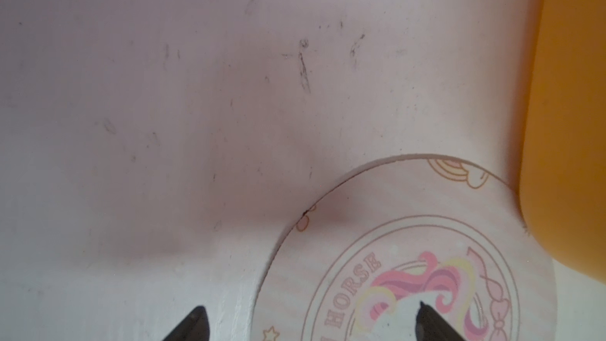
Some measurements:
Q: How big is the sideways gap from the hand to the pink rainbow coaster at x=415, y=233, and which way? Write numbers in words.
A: right by fifty-six millimetres
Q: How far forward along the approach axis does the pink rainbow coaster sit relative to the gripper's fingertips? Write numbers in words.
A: forty-six millimetres
